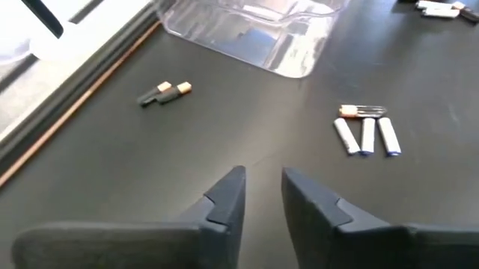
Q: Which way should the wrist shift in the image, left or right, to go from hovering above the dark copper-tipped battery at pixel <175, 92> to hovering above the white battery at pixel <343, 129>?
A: Right.
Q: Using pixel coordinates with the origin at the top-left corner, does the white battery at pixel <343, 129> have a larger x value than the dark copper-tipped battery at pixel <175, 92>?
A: Yes.
